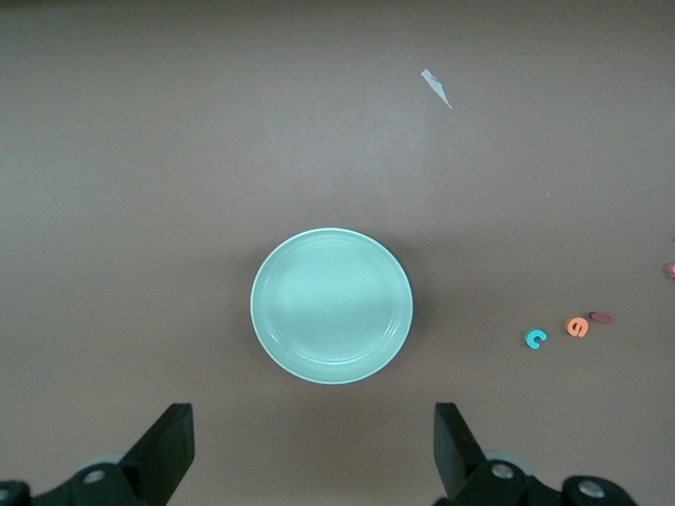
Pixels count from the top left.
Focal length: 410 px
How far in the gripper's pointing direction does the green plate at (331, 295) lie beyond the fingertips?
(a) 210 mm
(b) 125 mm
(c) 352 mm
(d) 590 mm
c

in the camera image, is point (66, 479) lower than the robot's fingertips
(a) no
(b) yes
b

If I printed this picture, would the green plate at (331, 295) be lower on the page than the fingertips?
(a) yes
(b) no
b

